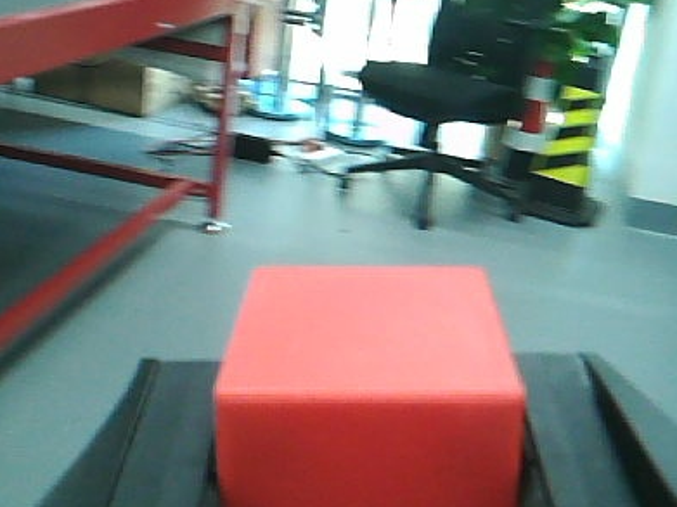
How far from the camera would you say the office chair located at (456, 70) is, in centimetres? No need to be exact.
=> Looks like 316 cm.
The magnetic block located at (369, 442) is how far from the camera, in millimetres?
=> Maybe 90 mm.
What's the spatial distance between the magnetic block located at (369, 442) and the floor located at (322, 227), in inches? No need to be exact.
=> Around 106 in, point to point.
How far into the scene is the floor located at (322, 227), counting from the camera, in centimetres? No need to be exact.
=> The depth is 277 cm.
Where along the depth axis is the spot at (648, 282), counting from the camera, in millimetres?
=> 2657 mm or so.
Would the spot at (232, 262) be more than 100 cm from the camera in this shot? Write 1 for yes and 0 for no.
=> 1
